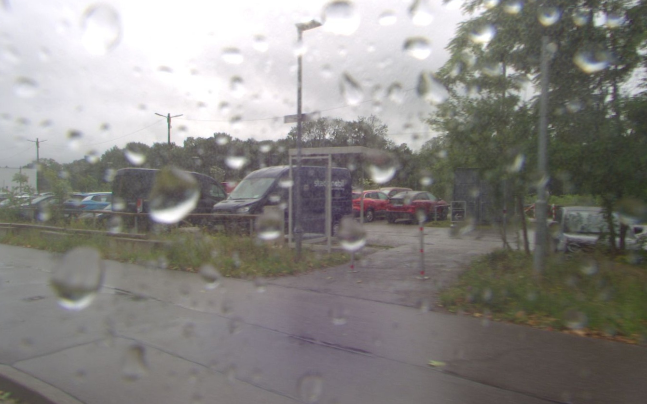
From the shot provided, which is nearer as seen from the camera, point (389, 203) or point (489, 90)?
point (489, 90)

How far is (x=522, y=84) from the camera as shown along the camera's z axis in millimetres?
9748

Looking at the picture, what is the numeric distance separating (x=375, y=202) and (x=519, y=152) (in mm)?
15181

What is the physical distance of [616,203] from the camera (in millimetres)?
8143

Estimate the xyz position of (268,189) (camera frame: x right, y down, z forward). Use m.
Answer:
(-1.87, -0.40, 15.88)

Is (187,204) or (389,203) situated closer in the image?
(187,204)

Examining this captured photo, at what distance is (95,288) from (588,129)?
8.12 m

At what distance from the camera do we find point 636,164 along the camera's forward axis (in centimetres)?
716

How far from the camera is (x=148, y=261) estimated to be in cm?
907

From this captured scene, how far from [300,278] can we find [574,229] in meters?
6.74

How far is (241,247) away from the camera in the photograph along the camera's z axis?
8.96m

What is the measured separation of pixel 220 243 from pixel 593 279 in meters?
6.19

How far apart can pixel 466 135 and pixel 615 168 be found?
347cm

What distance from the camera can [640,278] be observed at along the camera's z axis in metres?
6.13

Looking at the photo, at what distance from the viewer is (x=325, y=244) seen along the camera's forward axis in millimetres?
13675

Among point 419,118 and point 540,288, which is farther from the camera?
point 419,118

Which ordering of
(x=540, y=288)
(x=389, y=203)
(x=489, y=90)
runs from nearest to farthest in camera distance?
(x=540, y=288) < (x=489, y=90) < (x=389, y=203)

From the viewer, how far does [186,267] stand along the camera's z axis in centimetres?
840

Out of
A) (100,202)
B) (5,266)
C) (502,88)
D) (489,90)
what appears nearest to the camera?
(5,266)

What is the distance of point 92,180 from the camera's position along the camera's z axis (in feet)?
168

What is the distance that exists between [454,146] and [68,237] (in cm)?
974

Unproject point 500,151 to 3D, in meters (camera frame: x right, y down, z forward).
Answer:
(4.11, -1.12, 11.14)

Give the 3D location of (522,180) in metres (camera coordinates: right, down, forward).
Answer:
(3.78, -0.40, 9.09)
